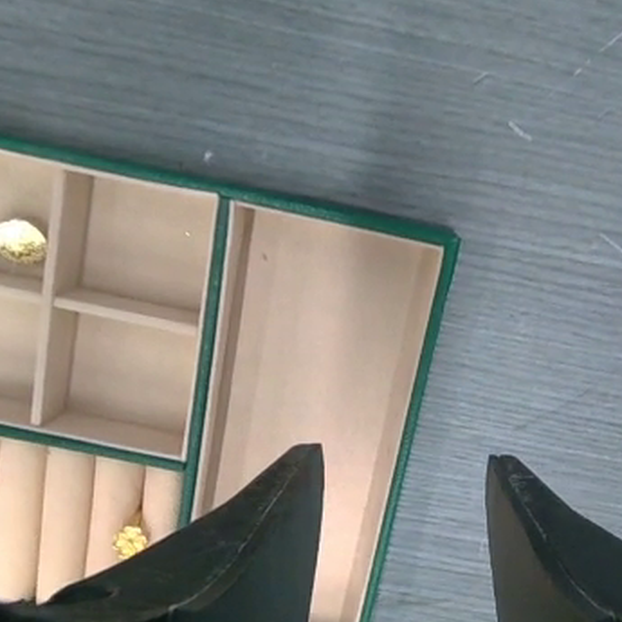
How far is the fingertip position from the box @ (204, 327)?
My estimate: 0.092 m.
